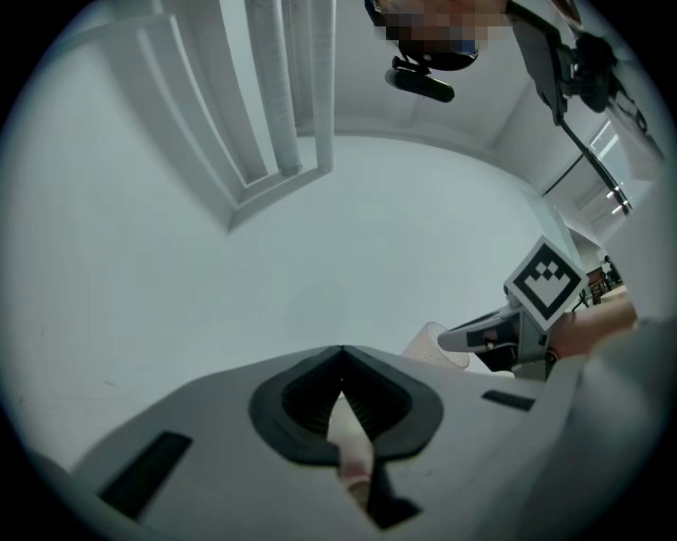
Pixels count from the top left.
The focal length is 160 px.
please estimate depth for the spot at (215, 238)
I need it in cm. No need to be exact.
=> 63 cm
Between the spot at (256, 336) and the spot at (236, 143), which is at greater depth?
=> the spot at (236, 143)
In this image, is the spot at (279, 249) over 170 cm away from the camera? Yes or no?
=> no
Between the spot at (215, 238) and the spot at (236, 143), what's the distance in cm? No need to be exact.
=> 55 cm
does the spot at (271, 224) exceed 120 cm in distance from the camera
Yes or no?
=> no
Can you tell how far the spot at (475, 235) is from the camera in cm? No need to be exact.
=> 71 cm
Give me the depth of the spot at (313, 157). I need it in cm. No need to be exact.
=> 95 cm
